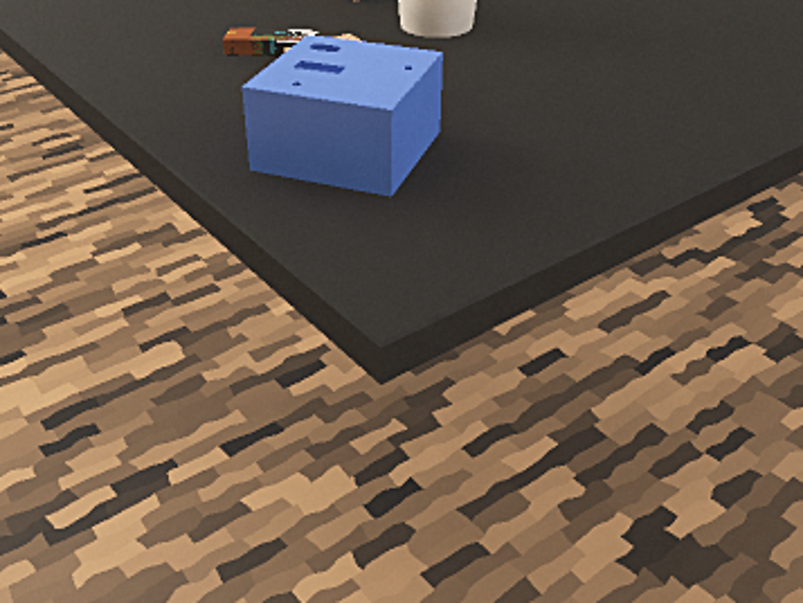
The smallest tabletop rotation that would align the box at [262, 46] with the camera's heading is 84°.
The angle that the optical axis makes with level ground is 36°.
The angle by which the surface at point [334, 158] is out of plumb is 0°.
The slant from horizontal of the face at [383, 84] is 0°.
